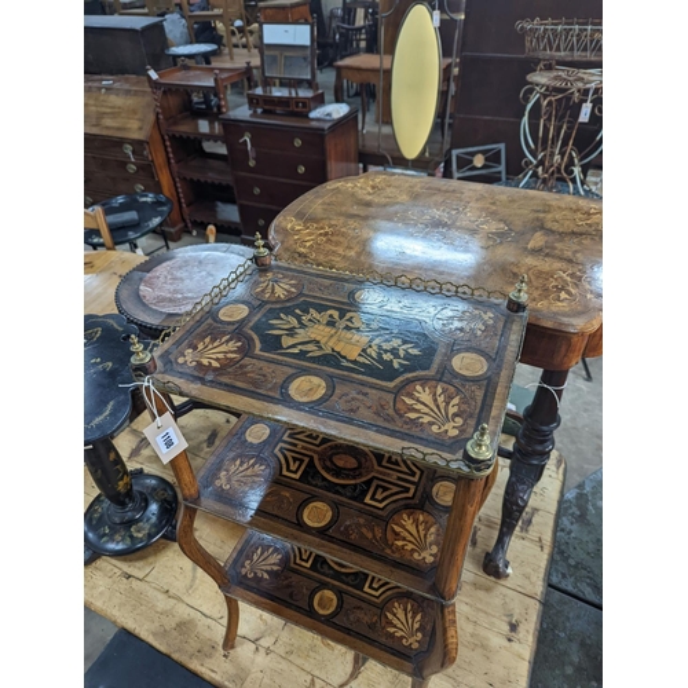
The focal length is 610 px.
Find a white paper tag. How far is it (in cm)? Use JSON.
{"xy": [165, 438], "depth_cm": 91.8}
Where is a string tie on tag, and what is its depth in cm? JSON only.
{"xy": [152, 398], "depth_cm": 90.6}
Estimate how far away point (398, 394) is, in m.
0.87
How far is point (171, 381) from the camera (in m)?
0.89
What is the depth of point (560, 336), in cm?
104.6
